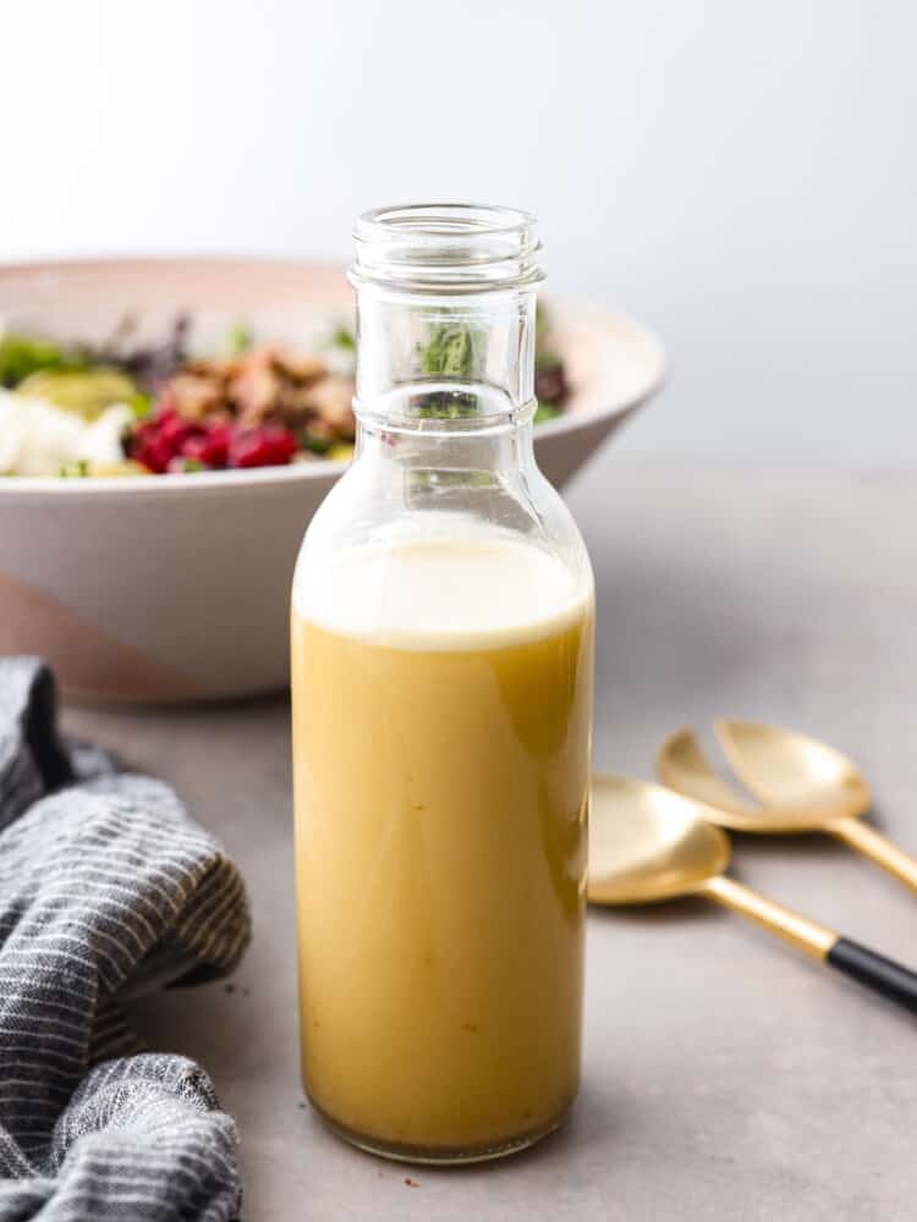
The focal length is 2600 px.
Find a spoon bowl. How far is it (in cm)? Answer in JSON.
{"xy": [648, 843], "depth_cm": 67.7}
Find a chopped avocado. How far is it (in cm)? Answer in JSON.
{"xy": [80, 389], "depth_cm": 91.0}
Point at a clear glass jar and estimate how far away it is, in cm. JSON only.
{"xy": [439, 717], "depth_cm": 52.9}
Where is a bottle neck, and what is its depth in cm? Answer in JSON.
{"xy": [445, 361], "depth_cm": 53.1}
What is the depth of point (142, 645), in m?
0.757
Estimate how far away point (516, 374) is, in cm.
53.3
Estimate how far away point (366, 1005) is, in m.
0.555
